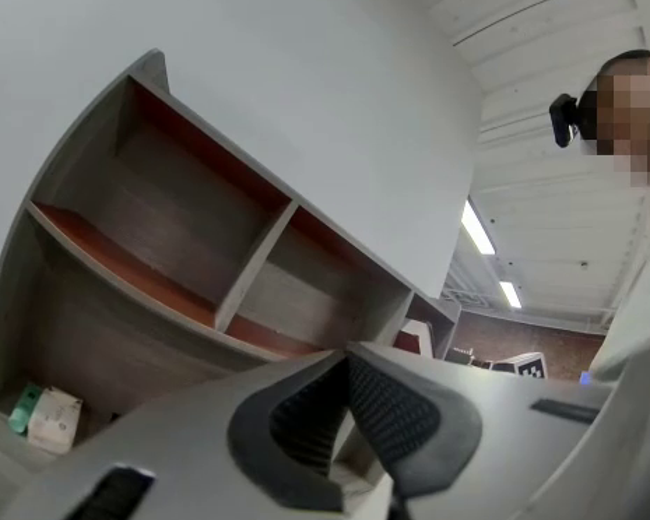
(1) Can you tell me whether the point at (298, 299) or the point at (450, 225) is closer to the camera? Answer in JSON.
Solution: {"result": "point at (298, 299)"}
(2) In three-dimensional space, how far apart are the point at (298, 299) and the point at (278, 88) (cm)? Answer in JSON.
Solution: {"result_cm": 47.5}
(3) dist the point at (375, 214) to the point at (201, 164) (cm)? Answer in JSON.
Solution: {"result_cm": 41.9}
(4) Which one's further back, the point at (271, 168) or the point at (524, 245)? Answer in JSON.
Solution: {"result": "point at (524, 245)"}
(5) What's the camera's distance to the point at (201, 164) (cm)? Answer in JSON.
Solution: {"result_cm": 32.3}
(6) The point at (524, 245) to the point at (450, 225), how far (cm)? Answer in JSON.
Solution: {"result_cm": 250.3}
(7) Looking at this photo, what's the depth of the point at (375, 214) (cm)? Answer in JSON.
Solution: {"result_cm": 54.1}
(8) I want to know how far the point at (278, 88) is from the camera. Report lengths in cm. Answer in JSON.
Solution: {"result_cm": 38.5}
